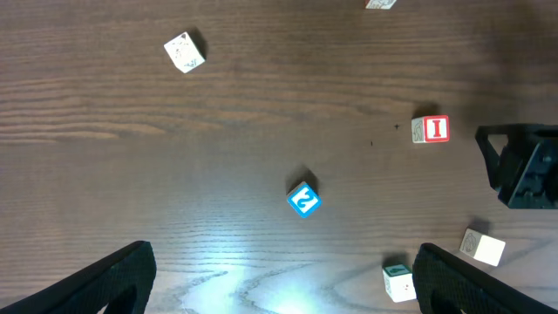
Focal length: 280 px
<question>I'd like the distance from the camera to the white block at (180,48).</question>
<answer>Looks like 319 mm.</answer>
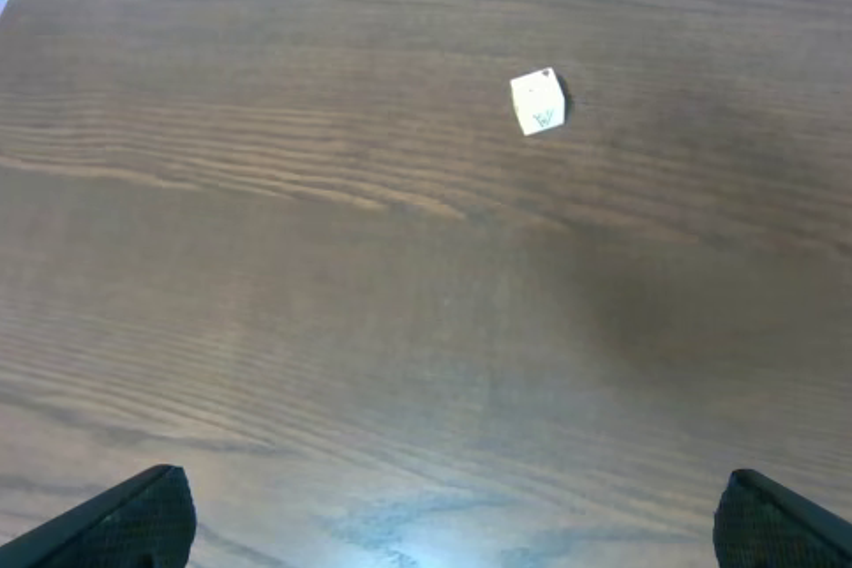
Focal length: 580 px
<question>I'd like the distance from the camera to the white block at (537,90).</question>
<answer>Looks like 398 mm.</answer>
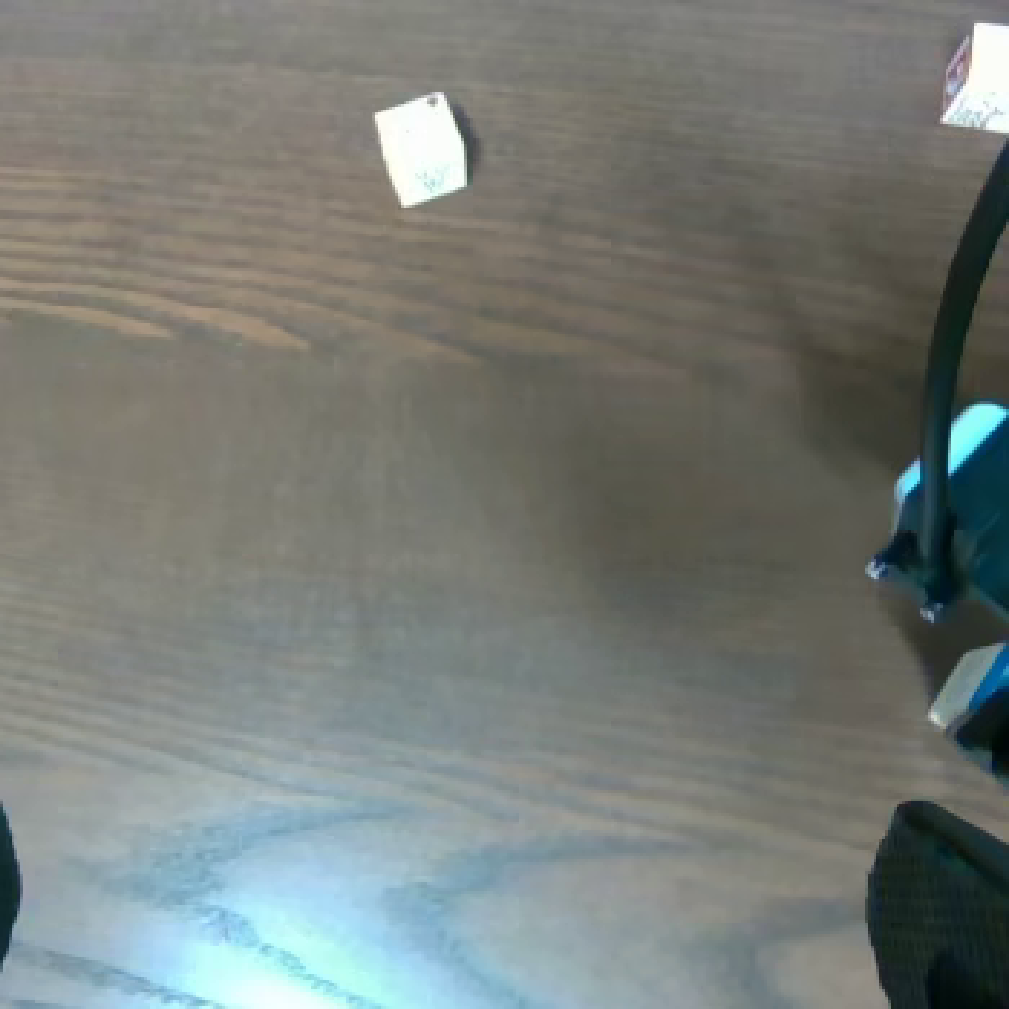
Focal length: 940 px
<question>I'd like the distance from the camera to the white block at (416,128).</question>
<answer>Looks like 390 mm.</answer>
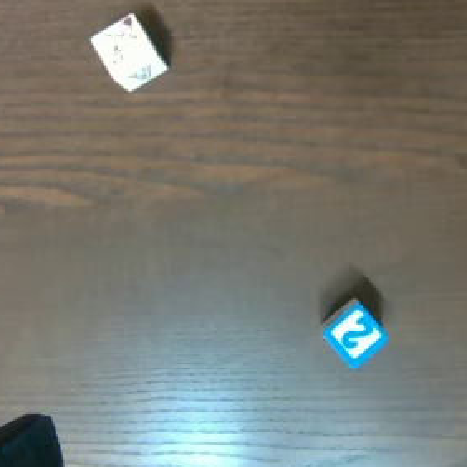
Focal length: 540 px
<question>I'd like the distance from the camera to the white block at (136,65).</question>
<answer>Looks like 322 mm.</answer>
